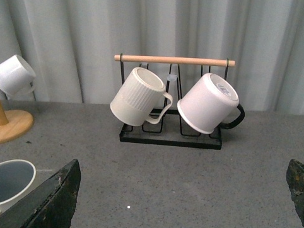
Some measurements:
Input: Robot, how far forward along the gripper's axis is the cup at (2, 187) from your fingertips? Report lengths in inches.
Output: 7.2 inches.
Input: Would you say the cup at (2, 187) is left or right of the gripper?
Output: Left.
